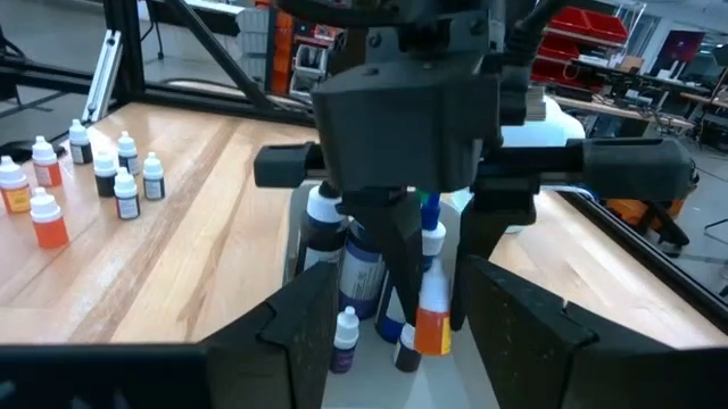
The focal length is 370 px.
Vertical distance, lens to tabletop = 21.9 cm
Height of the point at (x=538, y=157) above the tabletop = 17.6 cm
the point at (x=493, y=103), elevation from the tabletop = 20.2 cm
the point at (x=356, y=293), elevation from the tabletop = 2.9 cm
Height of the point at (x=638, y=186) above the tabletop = 18.1 cm
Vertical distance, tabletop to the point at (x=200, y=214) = 0.0 cm
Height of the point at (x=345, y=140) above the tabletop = 18.3 cm
